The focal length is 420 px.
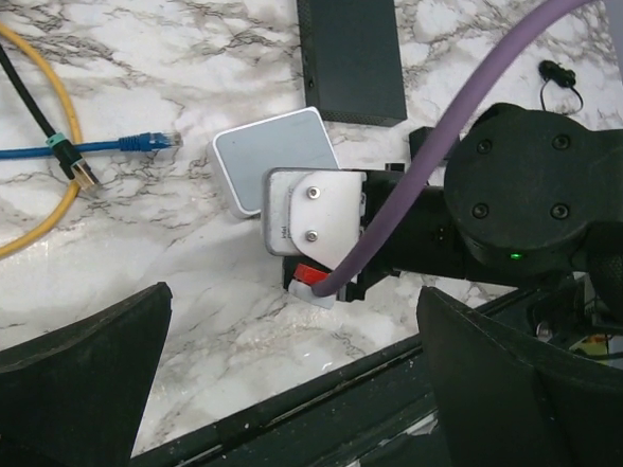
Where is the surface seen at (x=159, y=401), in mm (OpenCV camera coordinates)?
(-113, 125, 303)

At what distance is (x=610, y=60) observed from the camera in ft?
2.146

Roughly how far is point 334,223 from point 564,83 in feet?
1.801

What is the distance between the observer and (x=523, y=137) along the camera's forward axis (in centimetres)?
16.1

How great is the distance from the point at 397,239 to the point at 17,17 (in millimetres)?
302

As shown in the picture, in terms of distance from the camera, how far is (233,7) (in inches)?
14.46

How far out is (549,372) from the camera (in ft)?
0.237

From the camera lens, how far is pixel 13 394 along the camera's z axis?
0.232 ft

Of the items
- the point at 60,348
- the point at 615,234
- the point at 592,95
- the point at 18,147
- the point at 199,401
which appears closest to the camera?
the point at 60,348

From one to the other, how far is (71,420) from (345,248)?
131mm

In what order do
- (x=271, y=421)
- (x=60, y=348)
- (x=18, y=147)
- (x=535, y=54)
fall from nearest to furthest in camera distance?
(x=60, y=348) < (x=18, y=147) < (x=271, y=421) < (x=535, y=54)

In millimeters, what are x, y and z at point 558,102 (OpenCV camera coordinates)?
(344, -183, 576)

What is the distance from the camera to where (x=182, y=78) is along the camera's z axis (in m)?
0.339

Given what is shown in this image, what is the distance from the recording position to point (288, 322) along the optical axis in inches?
14.06

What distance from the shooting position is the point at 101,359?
0.100 metres

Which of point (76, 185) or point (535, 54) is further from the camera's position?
point (535, 54)

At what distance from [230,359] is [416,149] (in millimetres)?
276

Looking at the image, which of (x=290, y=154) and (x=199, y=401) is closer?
(x=199, y=401)

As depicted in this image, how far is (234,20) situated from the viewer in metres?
0.366

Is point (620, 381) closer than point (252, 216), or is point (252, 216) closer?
point (620, 381)

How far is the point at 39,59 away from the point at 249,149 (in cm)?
15.6

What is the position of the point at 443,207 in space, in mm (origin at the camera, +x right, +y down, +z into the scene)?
(74, -15, 235)

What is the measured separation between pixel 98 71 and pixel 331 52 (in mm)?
195
